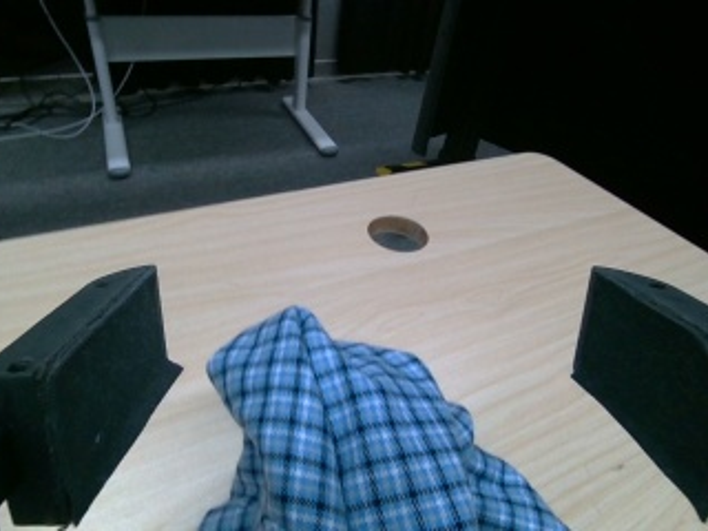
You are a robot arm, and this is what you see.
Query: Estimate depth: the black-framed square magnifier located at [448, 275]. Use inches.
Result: No black-framed square magnifier in view, so I can't say.
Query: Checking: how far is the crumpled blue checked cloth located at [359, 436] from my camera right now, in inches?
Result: 6.0 in
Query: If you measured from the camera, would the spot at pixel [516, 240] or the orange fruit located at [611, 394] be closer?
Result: The camera can't see the orange fruit from here.
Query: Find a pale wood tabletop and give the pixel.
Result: [525, 255]
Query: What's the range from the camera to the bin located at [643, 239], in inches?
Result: This photo doesn't show any bin.
